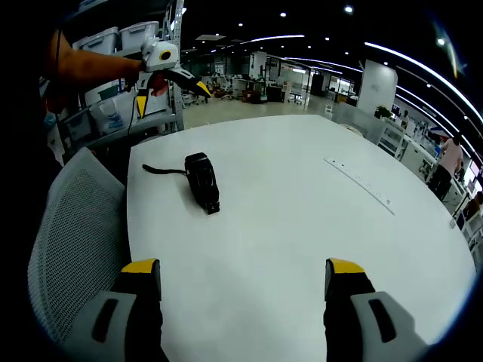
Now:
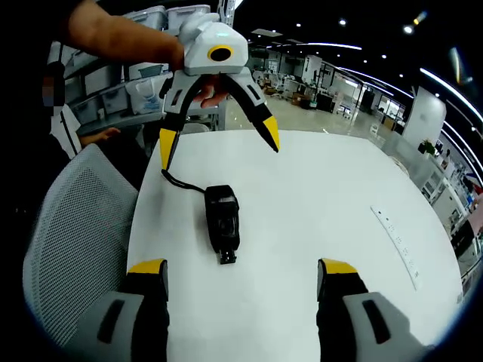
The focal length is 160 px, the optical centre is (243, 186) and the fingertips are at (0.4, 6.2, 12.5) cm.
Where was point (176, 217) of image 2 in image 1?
[163, 194]
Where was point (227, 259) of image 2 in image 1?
[212, 209]
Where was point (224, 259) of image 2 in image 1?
[210, 210]
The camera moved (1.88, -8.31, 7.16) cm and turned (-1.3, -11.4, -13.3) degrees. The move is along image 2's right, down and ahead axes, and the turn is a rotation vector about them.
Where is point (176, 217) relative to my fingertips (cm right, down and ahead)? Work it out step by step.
Match in image 1: (163, 194)
Lens distortion: too large to triangulate
Estimated depth ≈ 27.8 cm
Right of the camera ≈ -12.7 cm
Down from the camera ≈ 5.8 cm
From the fingertips = (right, down, depth) - fingertips = (-12.7, 5.8, 27.8) - (0.4, 6.2, 12.5) = (-13.1, -0.4, 15.3) cm
Between the fingers? no
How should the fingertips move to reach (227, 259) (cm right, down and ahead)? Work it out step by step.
Match in image 1: (212, 209)
Lens distortion: too large to triangulate
Estimated depth ≈ 22.2 cm
Right of the camera ≈ -2.4 cm
Down from the camera ≈ 10.9 cm
From the fingertips = (right, down, depth) - fingertips = (-2.4, 10.9, 22.2) - (0.4, 6.2, 12.5) = (-2.8, 4.7, 9.7) cm
Between the fingers? no
